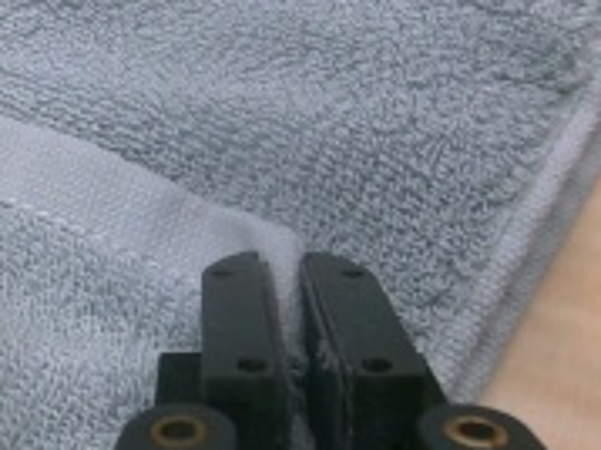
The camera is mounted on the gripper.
From the lens, point (45, 193) is about 124 millimeters away.
Point (501, 149) appears at a camera distance of 115 millimeters.
Along the camera's viewing axis, point (438, 199) is 110 millimeters out.
distance from point (501, 149) to point (45, 193) is roughly 75 millimeters
The distance from the camera to point (387, 18) comes out to 144 millimeters.
From the lens, point (18, 334) is about 103 millimeters away.
In camera coordinates, point (125, 327) has a depth of 101 millimeters.
